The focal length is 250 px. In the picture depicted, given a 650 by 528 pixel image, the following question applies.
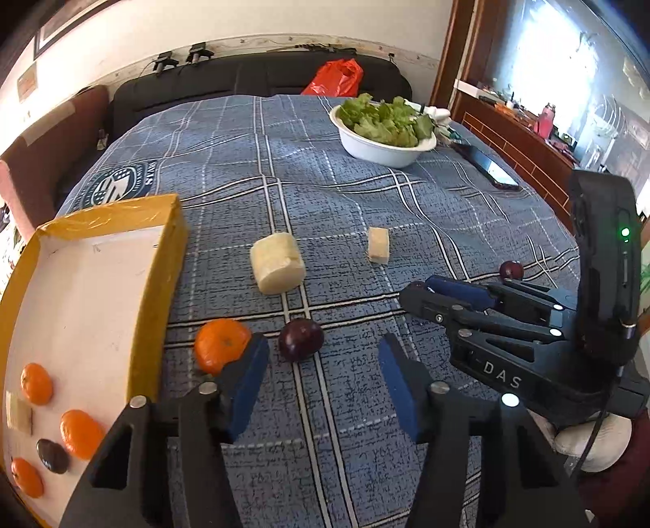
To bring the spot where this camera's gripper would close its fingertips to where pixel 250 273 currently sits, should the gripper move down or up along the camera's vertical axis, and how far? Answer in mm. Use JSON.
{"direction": "up", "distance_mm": 35}

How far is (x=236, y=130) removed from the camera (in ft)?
1.201

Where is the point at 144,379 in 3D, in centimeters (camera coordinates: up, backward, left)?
(-5.9, -10.3, 10.0)

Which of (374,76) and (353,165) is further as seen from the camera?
(374,76)

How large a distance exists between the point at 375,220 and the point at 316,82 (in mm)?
1015

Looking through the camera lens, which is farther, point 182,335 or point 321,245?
point 321,245

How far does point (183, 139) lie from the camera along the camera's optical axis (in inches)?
13.19

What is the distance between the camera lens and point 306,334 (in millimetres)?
144

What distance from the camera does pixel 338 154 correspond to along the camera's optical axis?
0.950 ft

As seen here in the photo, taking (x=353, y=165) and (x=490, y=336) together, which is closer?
(x=490, y=336)

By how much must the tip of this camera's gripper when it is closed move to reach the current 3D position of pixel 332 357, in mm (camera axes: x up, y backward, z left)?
(-20, -25, -5)

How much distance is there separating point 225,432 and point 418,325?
15.4 cm

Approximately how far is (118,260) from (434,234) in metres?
0.309

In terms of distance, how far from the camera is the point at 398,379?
0.286ft

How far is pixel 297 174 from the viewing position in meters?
0.282

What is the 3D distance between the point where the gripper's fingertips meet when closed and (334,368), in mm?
34

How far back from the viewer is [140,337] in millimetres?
108

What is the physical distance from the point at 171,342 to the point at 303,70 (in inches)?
58.10

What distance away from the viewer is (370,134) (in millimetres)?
283

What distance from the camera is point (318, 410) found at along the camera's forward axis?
0.134 meters

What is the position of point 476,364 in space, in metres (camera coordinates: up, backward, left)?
(-0.041, -0.091, -0.068)

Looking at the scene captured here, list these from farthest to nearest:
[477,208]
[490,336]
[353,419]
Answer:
[477,208] > [353,419] > [490,336]

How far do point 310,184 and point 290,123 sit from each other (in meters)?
0.214

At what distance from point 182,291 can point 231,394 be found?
13.1cm

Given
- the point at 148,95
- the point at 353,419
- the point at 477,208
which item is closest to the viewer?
the point at 353,419

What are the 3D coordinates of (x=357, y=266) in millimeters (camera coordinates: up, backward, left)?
(5, -206, -27)

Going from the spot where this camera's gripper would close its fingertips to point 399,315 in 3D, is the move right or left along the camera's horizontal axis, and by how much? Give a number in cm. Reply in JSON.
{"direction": "right", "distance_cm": 5.7}
